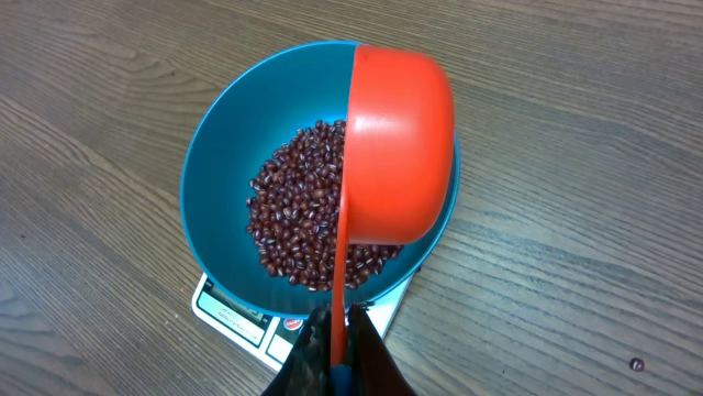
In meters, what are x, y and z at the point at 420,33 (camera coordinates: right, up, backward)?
(0.067, 0.153, -0.335)

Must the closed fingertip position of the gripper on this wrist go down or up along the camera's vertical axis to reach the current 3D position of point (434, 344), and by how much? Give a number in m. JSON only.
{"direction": "down", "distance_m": 0.072}

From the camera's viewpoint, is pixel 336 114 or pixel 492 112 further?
pixel 492 112

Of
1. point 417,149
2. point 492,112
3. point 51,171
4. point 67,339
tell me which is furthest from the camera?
point 51,171

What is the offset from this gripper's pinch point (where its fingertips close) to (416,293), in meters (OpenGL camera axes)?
(0.052, -0.038, -0.174)

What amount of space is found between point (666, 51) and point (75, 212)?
1.837 ft

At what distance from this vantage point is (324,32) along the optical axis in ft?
1.187

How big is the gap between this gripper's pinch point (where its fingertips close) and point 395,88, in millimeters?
67

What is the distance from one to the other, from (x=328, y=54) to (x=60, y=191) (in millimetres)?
349

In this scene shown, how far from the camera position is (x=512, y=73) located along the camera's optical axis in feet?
0.990

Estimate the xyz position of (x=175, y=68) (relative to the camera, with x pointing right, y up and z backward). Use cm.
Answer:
(-19.4, 14.3, -39.7)

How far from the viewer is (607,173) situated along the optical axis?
26.2 cm

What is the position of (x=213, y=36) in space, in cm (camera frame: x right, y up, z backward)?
(-15.1, 17.9, -39.8)

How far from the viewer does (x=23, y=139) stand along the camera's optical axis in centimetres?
42.3

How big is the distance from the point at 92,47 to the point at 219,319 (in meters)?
0.391

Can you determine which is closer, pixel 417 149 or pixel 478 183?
pixel 417 149

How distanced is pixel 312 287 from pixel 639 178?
9.68 inches

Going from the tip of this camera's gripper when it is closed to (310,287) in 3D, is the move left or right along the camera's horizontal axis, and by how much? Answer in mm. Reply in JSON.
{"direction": "left", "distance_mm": 24}

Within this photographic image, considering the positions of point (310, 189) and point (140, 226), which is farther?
point (140, 226)

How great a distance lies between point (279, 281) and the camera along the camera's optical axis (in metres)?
0.230

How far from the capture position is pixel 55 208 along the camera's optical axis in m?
0.379

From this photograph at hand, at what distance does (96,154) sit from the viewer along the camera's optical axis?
0.388 metres

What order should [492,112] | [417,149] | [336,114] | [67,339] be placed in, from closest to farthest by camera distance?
[417,149] → [336,114] → [492,112] → [67,339]

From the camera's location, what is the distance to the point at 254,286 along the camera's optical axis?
0.213 meters

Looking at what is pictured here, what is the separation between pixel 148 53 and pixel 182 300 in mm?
292

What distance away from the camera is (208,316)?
0.941ft

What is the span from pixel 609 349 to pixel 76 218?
1.578ft
